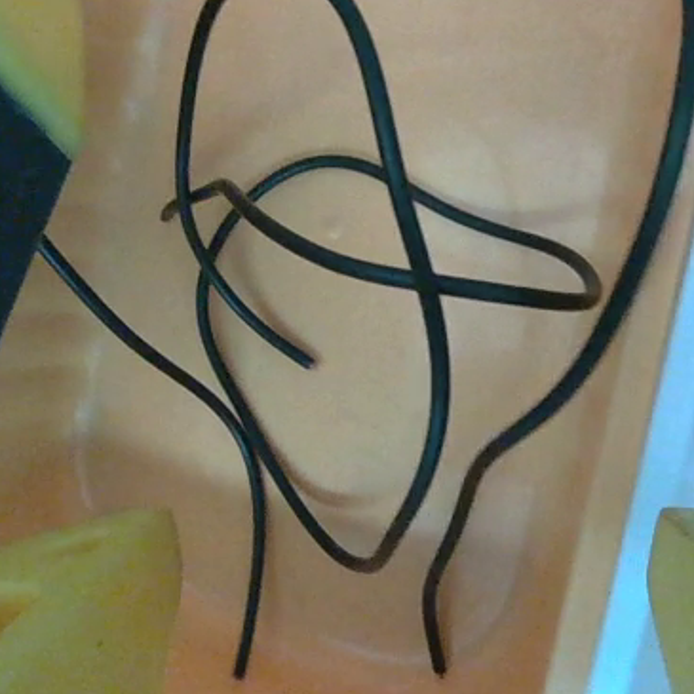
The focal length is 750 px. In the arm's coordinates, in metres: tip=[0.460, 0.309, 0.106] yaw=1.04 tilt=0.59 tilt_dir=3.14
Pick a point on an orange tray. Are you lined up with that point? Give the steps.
Orange tray: pixel (529, 50)
Where the gripper would land: (524, 440)
Gap right in the picture ≈ 0.001 m
Gap up in the picture ≈ 0.089 m
Picture right, in the arm's axes = (cos(yaw), sin(yaw)) = (cos(1.04), sin(1.04)) = (0.506, 0.862)
Picture up, in the arm's axes = (-sin(yaw), cos(yaw)) = (-0.862, 0.506)
Move = gap right × picture right + gap up × picture up = 0.001 × (0.506, 0.862) + 0.089 × (-0.862, 0.506) = (-0.076, 0.046) m
Target = tip + move = (0.460, 0.309) + (-0.076, 0.046) = (0.384, 0.355) m
Distance to move = √((-0.076)² + 0.046²) = 0.089 m
Lined up (within 0.02 m)? 0.089 ≥ 0.02, so no
